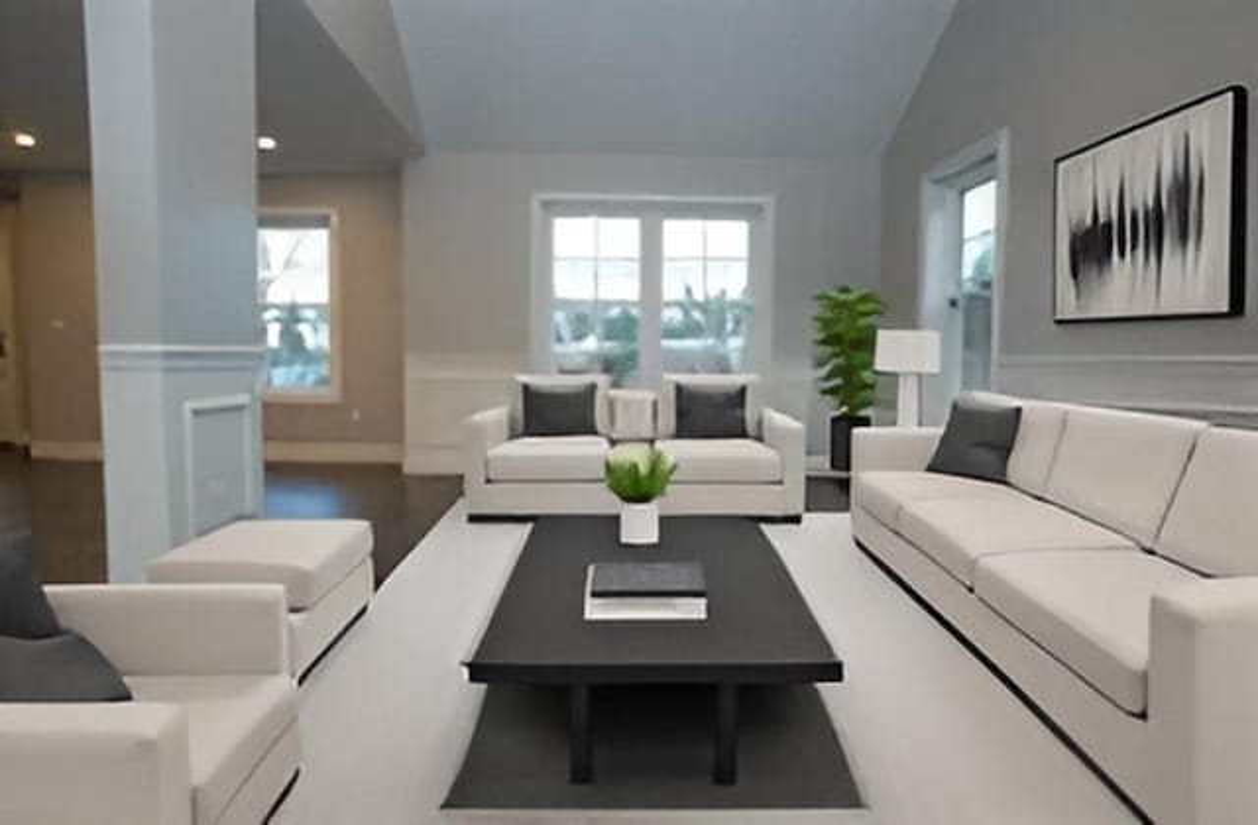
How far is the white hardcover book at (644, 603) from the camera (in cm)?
279.9
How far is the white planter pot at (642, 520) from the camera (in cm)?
372.7
